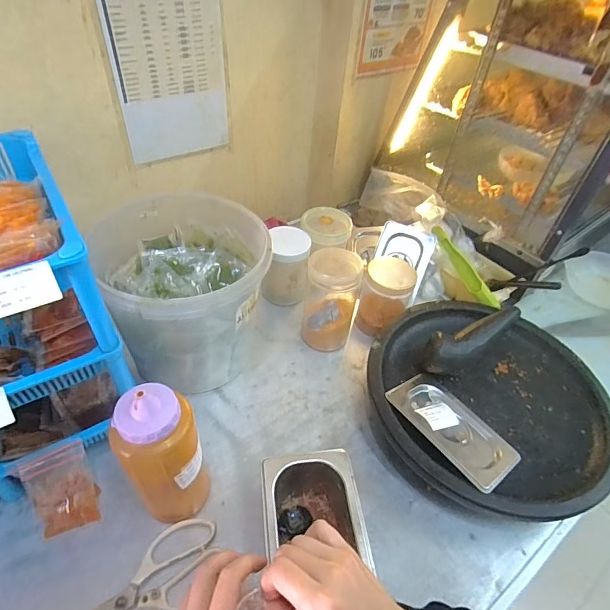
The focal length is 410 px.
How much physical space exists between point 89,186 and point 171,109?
0.698 feet

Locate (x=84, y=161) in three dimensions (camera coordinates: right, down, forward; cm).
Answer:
(-39.8, -25.9, 74.0)

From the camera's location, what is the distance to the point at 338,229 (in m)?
0.79

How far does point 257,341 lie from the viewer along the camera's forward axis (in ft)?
2.47

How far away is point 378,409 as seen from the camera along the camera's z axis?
1.957ft

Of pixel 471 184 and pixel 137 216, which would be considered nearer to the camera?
pixel 137 216

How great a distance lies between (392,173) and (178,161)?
1.595 feet

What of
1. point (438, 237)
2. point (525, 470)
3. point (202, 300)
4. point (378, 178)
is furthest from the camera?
point (378, 178)

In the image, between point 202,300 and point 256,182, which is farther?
point 256,182

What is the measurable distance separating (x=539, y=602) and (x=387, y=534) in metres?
1.30

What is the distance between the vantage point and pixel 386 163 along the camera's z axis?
1.01 metres

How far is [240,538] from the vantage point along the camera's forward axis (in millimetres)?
524

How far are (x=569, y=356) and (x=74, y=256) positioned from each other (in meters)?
0.74

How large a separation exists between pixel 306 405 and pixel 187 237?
0.34m

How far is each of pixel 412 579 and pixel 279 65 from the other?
93.9cm

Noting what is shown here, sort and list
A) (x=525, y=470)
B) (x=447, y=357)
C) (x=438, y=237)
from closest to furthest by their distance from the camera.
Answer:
(x=525, y=470) < (x=447, y=357) < (x=438, y=237)

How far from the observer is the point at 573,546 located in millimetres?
1403

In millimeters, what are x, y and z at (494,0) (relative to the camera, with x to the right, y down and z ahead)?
(318, -510, 687)

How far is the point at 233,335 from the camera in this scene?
1.972 feet

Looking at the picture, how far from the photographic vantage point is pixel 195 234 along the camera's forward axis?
67.9 centimetres

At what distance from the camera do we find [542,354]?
71.2 cm

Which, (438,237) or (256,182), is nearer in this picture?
(438,237)

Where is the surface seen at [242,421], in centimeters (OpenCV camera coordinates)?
(-9.7, 18.2, 64.3)
